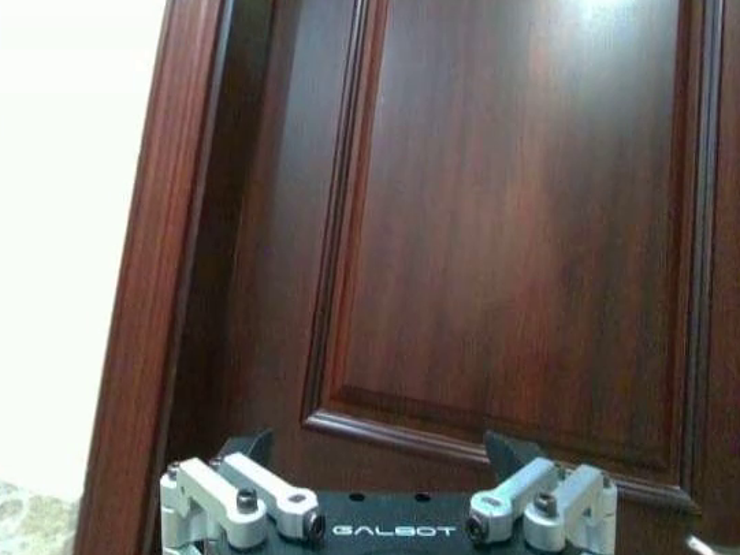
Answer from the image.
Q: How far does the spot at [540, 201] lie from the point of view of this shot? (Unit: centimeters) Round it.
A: The estimated depth of the spot at [540, 201] from the camera is 53 cm.
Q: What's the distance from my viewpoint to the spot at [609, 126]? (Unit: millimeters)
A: The camera sees the spot at [609, 126] at a depth of 536 mm.
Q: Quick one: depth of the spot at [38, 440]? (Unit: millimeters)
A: The spot at [38, 440] is at a depth of 487 mm.
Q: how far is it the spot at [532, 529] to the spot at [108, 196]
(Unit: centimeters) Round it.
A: The distance from the spot at [532, 529] to the spot at [108, 196] is 55 cm.
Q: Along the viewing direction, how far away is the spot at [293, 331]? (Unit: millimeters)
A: The spot at [293, 331] lies at roughly 550 mm from the camera.
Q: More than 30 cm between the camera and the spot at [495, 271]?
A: Yes.
